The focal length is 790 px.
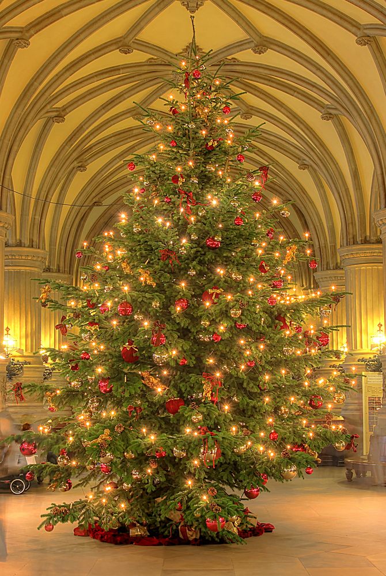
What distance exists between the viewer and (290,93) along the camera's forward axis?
1731 cm

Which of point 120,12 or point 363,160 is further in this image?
point 363,160

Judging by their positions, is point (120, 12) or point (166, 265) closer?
point (166, 265)

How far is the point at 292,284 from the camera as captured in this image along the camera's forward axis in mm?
8234

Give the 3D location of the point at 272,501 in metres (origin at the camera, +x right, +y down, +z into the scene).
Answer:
(1.04, 2.81, 10.38)

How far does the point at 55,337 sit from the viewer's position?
2183cm

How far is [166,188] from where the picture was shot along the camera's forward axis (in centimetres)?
778

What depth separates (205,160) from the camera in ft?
26.2

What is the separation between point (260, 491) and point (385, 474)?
5.54 m

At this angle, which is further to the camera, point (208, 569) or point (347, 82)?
point (347, 82)

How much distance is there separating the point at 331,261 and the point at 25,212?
831 centimetres

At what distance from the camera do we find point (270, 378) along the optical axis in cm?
738

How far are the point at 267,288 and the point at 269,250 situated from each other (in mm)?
568

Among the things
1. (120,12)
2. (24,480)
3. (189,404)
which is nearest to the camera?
(189,404)

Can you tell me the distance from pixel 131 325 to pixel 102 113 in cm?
1213

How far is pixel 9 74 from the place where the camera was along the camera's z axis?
14414 millimetres

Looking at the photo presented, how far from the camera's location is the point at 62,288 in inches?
291

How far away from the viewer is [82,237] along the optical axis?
83.7ft

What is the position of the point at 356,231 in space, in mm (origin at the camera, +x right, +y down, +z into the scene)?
(3753, -1286, 18062)

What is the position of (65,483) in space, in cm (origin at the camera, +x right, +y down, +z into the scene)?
(-118, 182, 735)

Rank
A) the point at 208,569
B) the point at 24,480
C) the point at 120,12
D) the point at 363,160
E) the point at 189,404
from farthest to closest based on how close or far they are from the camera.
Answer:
the point at 363,160, the point at 120,12, the point at 24,480, the point at 189,404, the point at 208,569

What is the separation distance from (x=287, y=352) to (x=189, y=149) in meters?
2.26

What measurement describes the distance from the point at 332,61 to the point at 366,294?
203 inches
